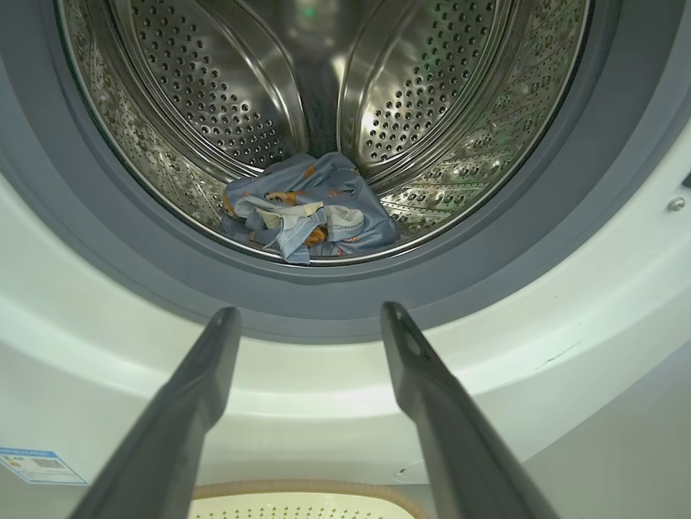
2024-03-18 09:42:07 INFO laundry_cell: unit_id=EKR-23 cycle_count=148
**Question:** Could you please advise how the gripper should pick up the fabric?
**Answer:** Pinch a raised fold of the fabric gently and lift it slowly so it doesn't snag on the rim.

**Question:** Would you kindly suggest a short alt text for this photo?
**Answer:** Gripper facing an open washing machine with laundry inside

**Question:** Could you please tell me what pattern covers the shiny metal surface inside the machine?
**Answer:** Many small round holes

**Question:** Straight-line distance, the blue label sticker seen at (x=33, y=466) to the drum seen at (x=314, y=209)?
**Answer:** 38.3cm.

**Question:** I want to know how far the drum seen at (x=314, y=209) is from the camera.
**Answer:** 31.4cm.

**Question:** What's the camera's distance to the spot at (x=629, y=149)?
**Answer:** 16.5cm.

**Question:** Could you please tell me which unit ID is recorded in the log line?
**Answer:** The unit ID recorded in the log line is EKR-23.

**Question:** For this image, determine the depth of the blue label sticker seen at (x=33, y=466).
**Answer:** 32.5cm.

